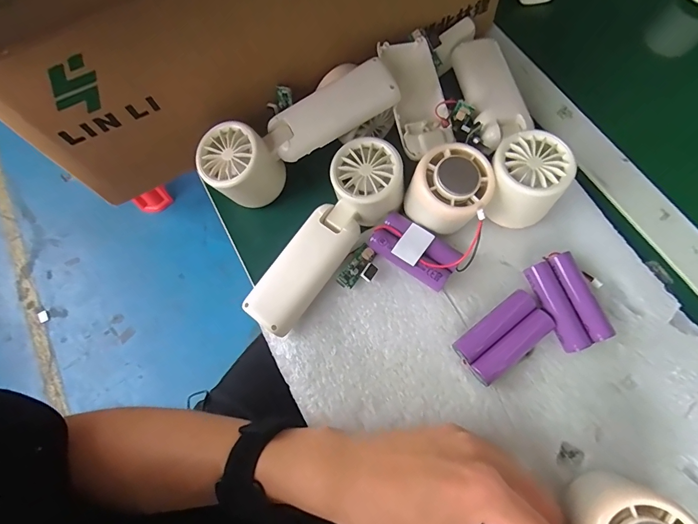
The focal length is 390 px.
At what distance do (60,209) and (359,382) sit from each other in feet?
4.606

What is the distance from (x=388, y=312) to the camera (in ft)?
0.980

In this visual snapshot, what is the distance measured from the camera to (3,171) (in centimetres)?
123.9

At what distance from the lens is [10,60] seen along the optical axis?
0.686 ft

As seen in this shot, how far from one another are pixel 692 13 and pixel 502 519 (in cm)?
53.5

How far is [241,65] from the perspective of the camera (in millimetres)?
293

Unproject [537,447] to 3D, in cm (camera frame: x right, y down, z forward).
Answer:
(12.7, 12.6, 26.3)

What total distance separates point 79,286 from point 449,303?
1220 mm

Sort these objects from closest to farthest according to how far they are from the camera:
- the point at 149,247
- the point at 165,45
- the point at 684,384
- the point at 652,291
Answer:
the point at 165,45 < the point at 684,384 < the point at 652,291 < the point at 149,247

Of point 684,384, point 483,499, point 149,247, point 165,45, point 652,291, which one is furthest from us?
point 149,247

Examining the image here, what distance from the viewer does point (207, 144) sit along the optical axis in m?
0.308

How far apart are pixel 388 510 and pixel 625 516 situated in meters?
0.125

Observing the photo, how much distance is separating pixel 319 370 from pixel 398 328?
67mm

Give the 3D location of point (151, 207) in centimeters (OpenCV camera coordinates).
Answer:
(-59.9, -16.3, 117.6)

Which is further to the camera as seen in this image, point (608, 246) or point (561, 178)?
point (608, 246)

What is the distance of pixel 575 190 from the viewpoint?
0.310m

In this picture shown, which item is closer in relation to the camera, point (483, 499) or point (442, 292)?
point (483, 499)

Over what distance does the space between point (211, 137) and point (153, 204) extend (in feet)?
3.252

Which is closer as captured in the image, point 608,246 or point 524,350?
point 524,350

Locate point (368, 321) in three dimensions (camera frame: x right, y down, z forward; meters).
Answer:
(0.015, 0.046, 0.298)

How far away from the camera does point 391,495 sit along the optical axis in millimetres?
206

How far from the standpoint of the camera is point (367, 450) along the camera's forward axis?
22.9cm

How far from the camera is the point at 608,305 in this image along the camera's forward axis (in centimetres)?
29.2
